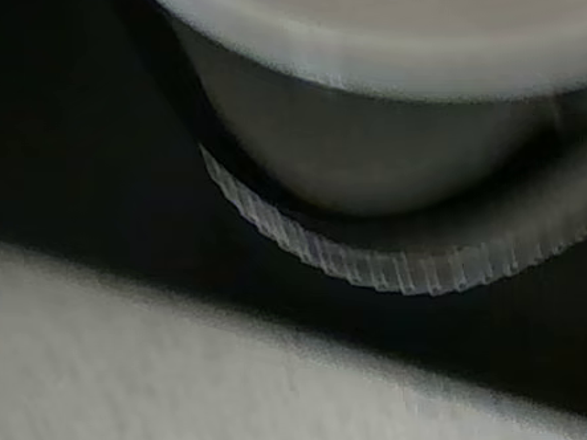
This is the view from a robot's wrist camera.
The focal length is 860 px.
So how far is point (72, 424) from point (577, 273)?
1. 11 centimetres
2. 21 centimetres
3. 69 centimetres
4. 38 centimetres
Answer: 1
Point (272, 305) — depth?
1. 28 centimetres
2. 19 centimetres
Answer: 2
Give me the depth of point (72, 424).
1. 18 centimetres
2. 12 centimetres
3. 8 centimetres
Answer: 1
